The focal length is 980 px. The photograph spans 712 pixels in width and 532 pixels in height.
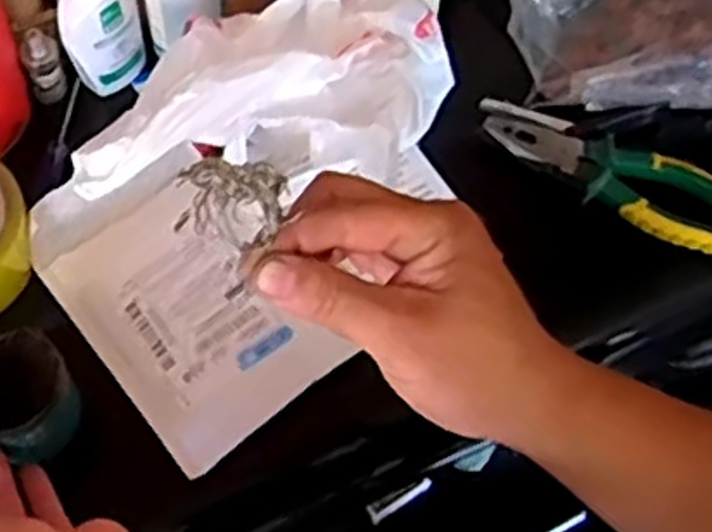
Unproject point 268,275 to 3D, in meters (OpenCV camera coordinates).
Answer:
(-0.033, 0.003, 0.363)

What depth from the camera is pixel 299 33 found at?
545 mm

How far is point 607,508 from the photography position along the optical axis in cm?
40.8

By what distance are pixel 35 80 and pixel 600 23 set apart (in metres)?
0.390

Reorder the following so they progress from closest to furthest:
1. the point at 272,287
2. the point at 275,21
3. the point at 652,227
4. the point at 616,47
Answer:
the point at 272,287, the point at 275,21, the point at 652,227, the point at 616,47

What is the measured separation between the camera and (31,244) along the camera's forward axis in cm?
58.5

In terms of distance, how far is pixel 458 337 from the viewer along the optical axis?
14.27 inches

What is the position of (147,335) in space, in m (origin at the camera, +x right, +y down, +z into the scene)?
(-0.121, 0.040, 0.567)

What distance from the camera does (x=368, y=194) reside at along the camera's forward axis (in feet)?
1.284

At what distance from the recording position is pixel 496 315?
1.226 feet

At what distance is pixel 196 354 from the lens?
0.555m

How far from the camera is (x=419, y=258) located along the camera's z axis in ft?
1.220

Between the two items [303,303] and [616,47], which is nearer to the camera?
[303,303]

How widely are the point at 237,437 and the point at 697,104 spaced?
1.222ft

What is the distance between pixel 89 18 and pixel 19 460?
0.905ft

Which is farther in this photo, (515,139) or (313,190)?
(515,139)

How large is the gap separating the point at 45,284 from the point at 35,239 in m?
0.028

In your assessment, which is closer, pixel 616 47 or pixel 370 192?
pixel 370 192

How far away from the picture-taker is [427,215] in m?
0.379

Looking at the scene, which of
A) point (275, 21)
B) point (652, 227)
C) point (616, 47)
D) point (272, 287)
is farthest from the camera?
point (616, 47)

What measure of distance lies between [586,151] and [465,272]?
298mm

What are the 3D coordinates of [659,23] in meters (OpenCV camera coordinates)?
(0.203, -0.164, 0.660)

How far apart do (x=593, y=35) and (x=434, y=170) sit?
0.160 metres
